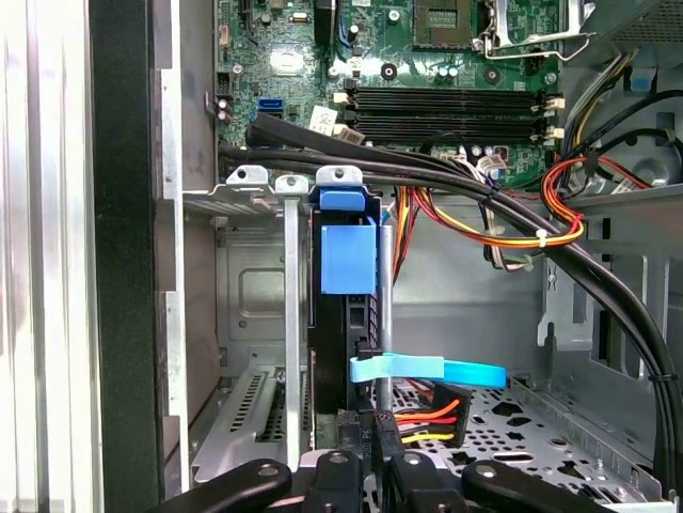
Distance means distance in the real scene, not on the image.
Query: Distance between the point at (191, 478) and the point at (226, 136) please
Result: 8.5 inches
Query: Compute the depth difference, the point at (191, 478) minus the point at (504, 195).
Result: -3.3 inches
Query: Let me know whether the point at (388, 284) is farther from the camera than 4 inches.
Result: yes
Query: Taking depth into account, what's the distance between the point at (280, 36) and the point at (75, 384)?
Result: 11.6 inches
